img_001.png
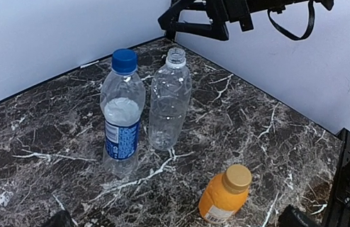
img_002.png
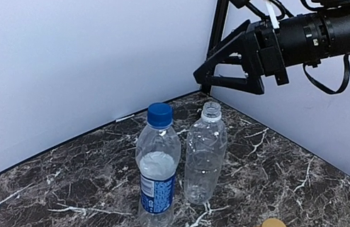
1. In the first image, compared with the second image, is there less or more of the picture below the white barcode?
More.
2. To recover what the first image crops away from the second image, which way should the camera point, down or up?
Up.
